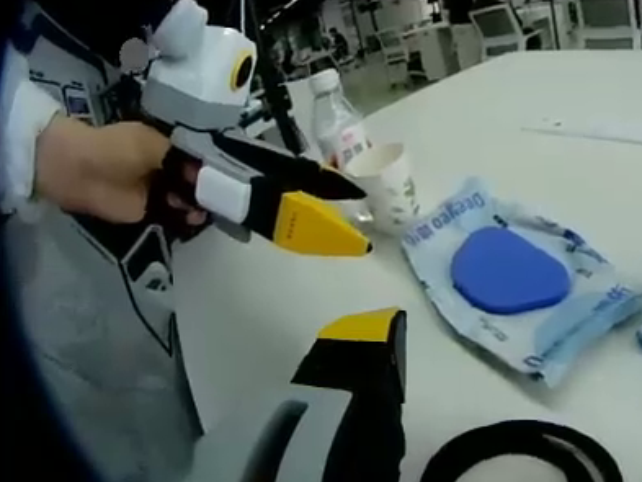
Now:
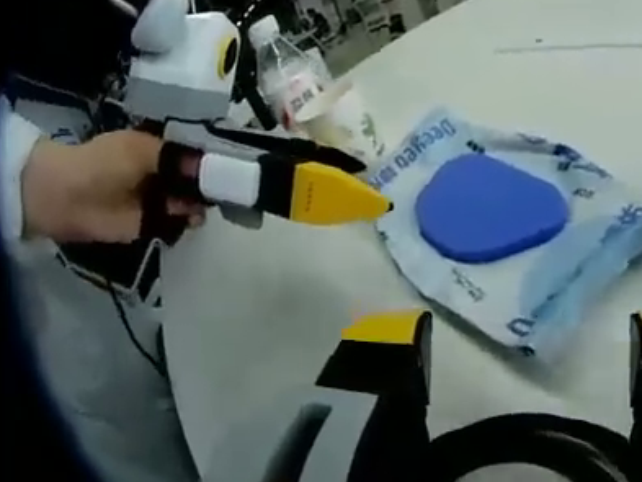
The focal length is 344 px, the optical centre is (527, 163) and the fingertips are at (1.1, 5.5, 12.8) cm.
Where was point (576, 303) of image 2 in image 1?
[573, 349]
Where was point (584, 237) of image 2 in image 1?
[581, 306]
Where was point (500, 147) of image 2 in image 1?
[521, 225]
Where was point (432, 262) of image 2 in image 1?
[464, 309]
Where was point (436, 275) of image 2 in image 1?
[468, 319]
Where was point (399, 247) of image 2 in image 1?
[437, 294]
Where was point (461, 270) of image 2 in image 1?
[487, 318]
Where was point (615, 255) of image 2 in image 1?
[603, 320]
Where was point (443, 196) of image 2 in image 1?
[473, 259]
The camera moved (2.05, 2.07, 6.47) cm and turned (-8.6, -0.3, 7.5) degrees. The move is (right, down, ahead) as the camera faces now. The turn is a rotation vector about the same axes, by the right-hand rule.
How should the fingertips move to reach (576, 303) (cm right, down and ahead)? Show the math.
Same point in image 1: (573, 349)
Lens distortion: too large to triangulate
Estimated depth: about 12.6 cm
Right of the camera: about 1.9 cm
Down from the camera: about 5.5 cm
From the fingertips = (right, down, depth) - fingertips = (1.9, 5.5, 12.6) - (1.1, 5.5, 12.8) = (0.8, 0.0, -0.2) cm
If I closed now, would that point be between the fingertips? yes
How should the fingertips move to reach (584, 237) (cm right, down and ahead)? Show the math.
Same point in image 1: (581, 306)
Lens distortion: too large to triangulate
Estimated depth: about 16.8 cm
Right of the camera = (x - centre x) * depth / focal length = (584 - 527) * 16.8 / 344 = 2.8 cm
Down from the camera = (y - centre y) * depth / focal length = (237 - 163) * 16.8 / 344 = 3.6 cm
From the fingertips = (right, down, depth) - fingertips = (2.8, 3.6, 16.8) - (1.1, 5.5, 12.8) = (1.7, -1.9, 4.0) cm
If I closed now, would that point be between the fingertips? no
